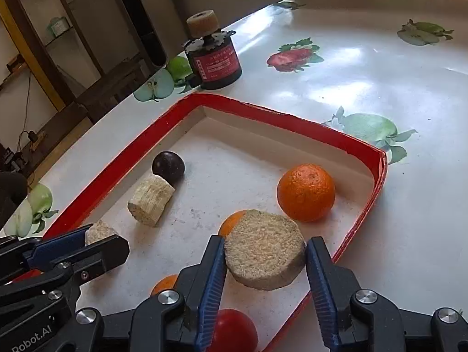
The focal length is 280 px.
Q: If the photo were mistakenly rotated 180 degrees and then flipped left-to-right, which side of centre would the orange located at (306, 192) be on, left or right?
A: Right
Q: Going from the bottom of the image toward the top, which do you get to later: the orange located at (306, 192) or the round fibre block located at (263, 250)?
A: The orange
